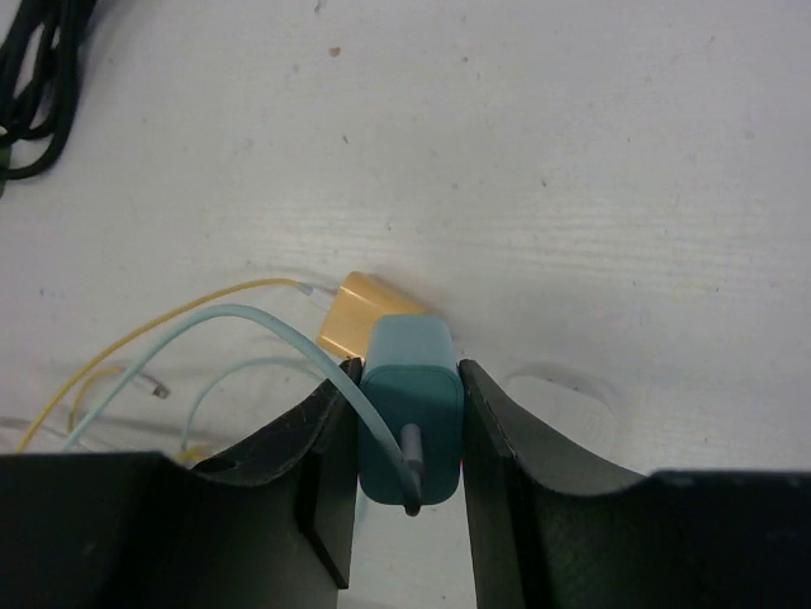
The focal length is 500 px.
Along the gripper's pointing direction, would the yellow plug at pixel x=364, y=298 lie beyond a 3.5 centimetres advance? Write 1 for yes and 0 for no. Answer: 1
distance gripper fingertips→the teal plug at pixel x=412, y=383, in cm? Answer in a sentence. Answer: Distance from the claw tips to the teal plug at pixel x=412, y=383 is estimated at 3.1 centimetres.
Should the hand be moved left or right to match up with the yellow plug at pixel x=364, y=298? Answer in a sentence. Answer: Compared with the jaws, the yellow plug at pixel x=364, y=298 is off to the left.
